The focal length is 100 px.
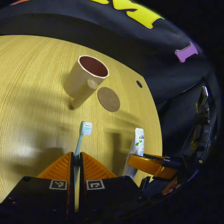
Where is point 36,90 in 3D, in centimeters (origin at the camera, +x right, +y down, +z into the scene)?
(-16.0, -5.8, 16.8)

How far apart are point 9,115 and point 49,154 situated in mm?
122

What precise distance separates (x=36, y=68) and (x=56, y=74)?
0.06m

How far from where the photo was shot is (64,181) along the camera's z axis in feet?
0.18

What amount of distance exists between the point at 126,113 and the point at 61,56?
0.30m

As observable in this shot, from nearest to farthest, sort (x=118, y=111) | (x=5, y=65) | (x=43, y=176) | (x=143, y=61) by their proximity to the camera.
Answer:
(x=43, y=176) < (x=5, y=65) < (x=118, y=111) < (x=143, y=61)

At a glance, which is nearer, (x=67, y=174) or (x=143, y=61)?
(x=67, y=174)

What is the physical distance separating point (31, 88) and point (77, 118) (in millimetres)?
136

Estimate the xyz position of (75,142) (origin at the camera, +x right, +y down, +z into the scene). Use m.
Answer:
(-0.074, 0.074, 0.190)

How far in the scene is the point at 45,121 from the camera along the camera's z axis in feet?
0.54

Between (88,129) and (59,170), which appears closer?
(59,170)

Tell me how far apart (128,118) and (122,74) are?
228mm

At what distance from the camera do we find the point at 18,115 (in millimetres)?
127

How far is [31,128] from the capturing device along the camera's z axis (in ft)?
0.46

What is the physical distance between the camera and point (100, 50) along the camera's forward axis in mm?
394

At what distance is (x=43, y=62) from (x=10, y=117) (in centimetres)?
19.2

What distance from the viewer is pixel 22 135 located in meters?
0.12

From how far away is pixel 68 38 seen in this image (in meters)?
0.28

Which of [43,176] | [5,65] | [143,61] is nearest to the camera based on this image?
[43,176]

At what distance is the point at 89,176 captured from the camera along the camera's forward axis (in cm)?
7.5

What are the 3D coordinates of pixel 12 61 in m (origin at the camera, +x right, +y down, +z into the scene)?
(-0.242, -0.166, 0.129)

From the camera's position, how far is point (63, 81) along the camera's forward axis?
22.3 cm

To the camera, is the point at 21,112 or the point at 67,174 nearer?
the point at 67,174
